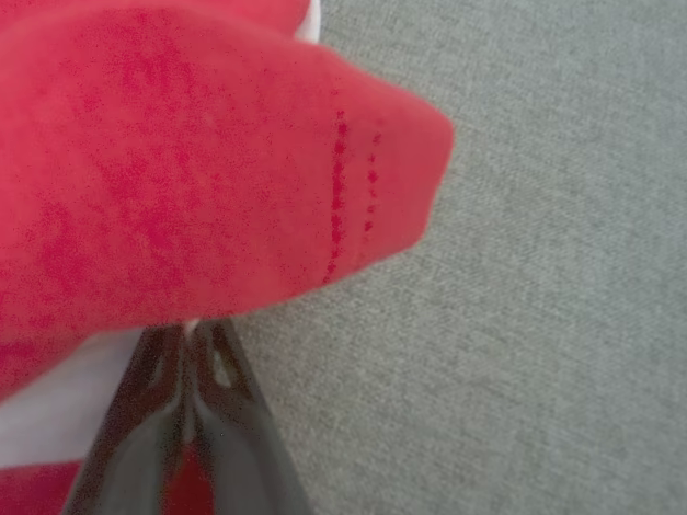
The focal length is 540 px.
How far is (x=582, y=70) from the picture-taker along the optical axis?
15.6cm

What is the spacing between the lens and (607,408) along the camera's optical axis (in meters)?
0.116

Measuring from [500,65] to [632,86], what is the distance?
37 mm

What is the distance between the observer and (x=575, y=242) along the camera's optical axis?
0.130m

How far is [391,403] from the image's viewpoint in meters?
0.103

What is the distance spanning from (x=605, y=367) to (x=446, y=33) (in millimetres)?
87

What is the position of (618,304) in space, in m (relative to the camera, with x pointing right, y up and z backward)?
(0.055, -0.010, -0.127)

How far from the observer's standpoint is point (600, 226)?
134 mm

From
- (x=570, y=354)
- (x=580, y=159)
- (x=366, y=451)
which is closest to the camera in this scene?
(x=366, y=451)

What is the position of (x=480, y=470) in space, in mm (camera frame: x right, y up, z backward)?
(23, -38, -104)

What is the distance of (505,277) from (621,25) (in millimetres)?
96

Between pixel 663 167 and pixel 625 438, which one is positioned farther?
pixel 663 167

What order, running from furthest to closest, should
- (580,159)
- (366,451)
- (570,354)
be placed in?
1. (580,159)
2. (570,354)
3. (366,451)

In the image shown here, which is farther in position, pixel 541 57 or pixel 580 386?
pixel 541 57

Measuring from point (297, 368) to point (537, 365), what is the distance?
0.047 m

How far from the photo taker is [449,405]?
0.106 metres

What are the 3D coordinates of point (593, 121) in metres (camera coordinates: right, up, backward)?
(0.059, 0.033, -0.148)

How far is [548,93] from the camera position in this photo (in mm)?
148

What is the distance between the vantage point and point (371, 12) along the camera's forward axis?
14.2cm

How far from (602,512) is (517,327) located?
3.5 cm

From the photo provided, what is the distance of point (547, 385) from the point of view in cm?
11.4
